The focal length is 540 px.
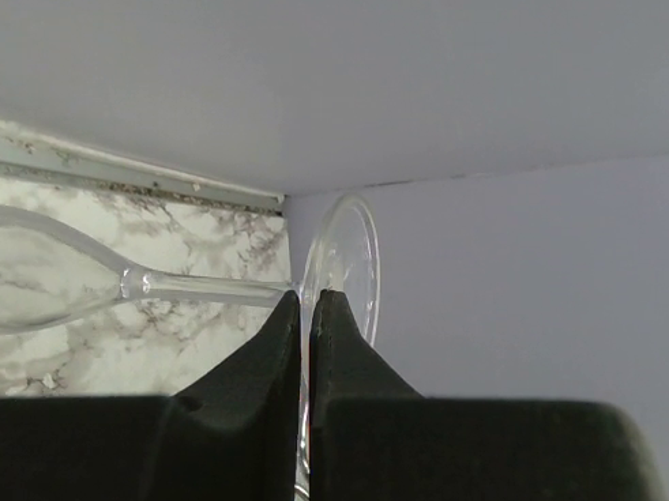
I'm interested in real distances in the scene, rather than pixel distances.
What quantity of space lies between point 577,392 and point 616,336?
0.338 feet

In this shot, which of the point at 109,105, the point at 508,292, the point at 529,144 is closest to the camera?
the point at 109,105

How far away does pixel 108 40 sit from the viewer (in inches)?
10.14

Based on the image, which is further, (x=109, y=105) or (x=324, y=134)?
(x=324, y=134)

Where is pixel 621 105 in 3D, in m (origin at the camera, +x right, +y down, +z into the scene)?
(0.257, -0.129, 0.468)

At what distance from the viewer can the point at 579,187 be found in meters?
0.804

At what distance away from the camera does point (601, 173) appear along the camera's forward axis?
79.5 cm

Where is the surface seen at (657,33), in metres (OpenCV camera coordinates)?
(0.188, -0.126, 0.302)

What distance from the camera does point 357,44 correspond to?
0.941 ft

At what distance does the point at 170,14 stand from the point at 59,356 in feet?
0.908

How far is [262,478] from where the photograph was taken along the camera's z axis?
52 mm

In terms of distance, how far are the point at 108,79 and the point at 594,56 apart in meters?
0.301

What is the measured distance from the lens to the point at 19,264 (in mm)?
334

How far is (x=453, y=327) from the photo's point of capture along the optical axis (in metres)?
0.858

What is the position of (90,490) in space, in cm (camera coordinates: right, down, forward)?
(-1.4, 1.3, 3.0)

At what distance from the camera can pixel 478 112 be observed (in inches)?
17.91

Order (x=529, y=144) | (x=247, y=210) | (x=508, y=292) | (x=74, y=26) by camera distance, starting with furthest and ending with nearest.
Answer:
(x=508, y=292), (x=247, y=210), (x=529, y=144), (x=74, y=26)

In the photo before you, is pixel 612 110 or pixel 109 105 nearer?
pixel 109 105

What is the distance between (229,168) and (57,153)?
226mm

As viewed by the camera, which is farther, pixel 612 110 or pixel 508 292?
pixel 508 292

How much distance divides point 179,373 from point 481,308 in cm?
49.3

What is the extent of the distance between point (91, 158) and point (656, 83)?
0.458 m

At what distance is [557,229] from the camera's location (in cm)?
81.4
